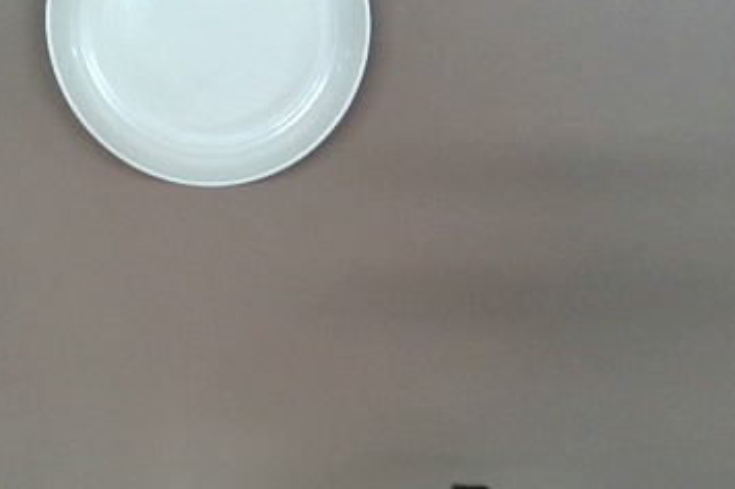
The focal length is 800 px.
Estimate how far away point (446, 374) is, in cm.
59.5
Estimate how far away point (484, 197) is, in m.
0.554
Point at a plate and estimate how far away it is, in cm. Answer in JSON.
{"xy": [207, 13], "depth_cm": 50.8}
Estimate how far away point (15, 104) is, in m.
0.525
